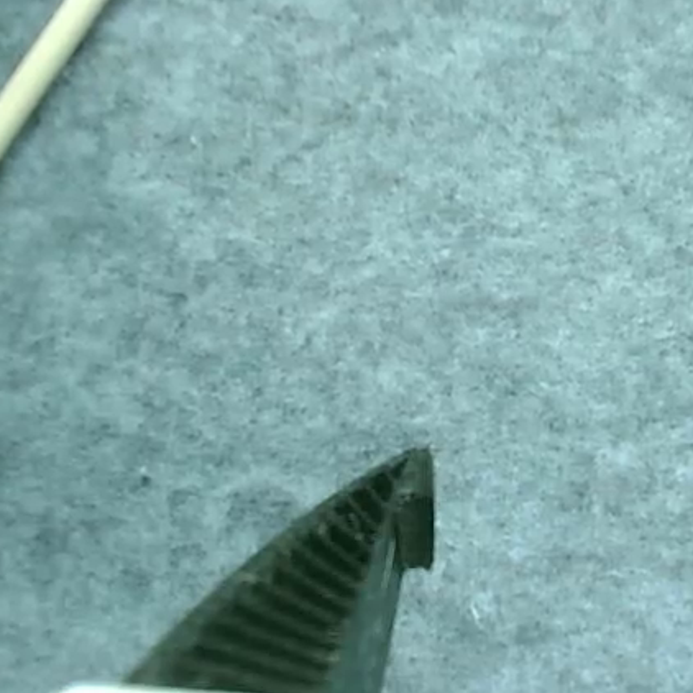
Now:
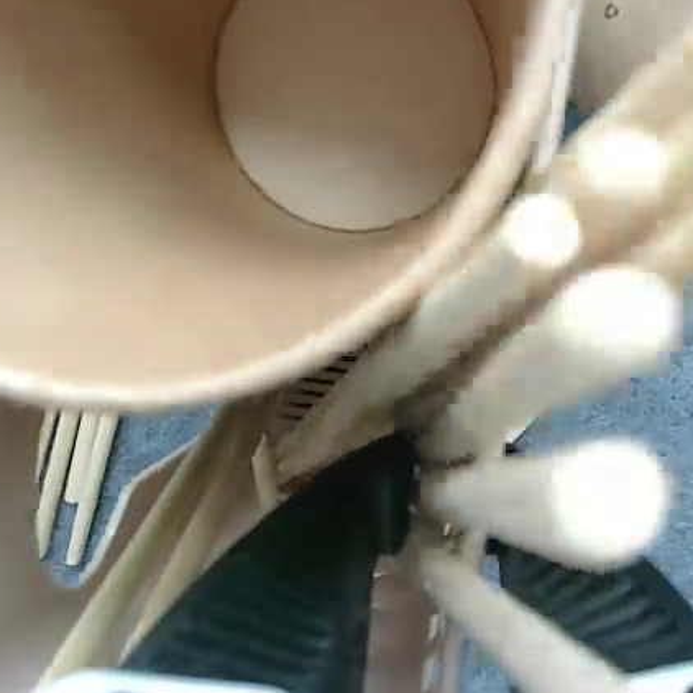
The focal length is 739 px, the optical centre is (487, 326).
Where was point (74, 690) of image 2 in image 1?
on the gripper
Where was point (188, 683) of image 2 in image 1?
on the gripper
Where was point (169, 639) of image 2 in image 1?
on the gripper
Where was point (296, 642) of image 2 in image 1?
on the gripper
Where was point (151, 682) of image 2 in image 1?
on the gripper
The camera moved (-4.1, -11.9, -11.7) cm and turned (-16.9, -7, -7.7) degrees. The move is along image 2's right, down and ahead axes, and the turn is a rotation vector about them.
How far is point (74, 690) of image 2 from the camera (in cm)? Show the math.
Same point in image 1: it moves with the camera, so can't triangulate
Estimated depth ≈ 7.1 cm
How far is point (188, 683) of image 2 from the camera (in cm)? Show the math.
Same point in image 1: it moves with the camera, so can't triangulate
Estimated depth ≈ 7.5 cm
